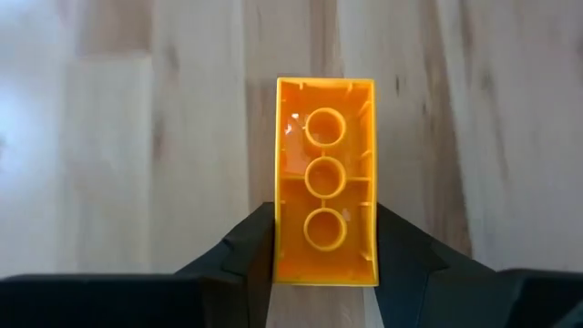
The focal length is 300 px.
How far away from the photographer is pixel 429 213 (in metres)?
0.119

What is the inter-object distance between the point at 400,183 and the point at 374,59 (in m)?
0.055

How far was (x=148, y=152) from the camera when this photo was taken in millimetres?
131

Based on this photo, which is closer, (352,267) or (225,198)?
(352,267)

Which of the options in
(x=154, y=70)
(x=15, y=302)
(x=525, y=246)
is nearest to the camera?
(x=15, y=302)

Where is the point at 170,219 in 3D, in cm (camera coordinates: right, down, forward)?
(-5.3, 2.2, 12.6)

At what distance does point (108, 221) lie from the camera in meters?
0.128

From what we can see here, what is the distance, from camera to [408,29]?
0.130m

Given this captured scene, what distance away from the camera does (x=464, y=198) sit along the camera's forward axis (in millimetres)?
118

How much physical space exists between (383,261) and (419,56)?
9.2cm

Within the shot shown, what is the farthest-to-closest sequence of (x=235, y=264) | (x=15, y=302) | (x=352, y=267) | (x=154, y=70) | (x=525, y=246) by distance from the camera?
1. (x=154, y=70)
2. (x=525, y=246)
3. (x=352, y=267)
4. (x=235, y=264)
5. (x=15, y=302)

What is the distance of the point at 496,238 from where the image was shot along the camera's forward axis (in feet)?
0.378

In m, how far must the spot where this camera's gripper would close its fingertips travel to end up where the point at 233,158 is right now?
0.046

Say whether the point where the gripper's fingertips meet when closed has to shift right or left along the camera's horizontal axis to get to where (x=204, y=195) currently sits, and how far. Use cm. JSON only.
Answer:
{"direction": "left", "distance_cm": 4.8}

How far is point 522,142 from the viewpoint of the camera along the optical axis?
0.120 m

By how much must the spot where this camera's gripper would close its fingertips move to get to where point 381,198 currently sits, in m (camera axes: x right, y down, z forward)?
(0.026, -0.006, 0.011)

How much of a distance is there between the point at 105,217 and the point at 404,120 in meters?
0.136

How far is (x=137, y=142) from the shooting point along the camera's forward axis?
0.433 ft

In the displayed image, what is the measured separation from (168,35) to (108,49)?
0.030 metres

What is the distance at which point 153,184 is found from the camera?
129 millimetres

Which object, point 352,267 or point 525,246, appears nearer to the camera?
point 352,267

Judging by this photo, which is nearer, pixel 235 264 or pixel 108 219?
pixel 235 264

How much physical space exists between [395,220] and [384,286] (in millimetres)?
19

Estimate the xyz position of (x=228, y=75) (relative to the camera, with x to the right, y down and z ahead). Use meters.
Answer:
(-0.030, -0.041, 0.133)

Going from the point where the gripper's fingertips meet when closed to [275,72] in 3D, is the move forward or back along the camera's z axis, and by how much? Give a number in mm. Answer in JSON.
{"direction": "forward", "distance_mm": 22}

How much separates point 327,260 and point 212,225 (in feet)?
0.185

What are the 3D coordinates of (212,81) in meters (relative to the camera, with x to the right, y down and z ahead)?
(-0.037, -0.039, 0.134)
